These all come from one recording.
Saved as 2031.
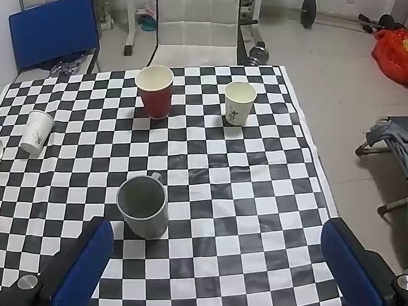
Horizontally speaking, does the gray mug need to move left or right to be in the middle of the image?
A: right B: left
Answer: A
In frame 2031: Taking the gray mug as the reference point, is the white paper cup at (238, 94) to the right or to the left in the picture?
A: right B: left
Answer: A
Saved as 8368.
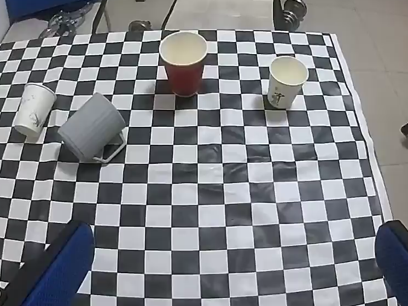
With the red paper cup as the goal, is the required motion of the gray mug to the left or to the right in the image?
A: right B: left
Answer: A
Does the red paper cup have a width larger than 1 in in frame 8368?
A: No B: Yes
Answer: B
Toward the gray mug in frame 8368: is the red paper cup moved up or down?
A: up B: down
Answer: B
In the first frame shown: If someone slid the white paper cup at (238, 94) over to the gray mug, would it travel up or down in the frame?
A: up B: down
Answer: B
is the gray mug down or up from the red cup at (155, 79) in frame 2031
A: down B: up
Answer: A
